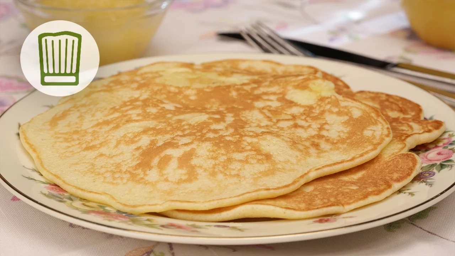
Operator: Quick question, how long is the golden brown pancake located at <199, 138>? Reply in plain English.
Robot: Along its longest axis, the golden brown pancake located at <199, 138> measures 7.9 inches.
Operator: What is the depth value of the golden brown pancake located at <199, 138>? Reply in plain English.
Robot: Along the camera's viewing axis, the golden brown pancake located at <199, 138> is 14.1 inches out.
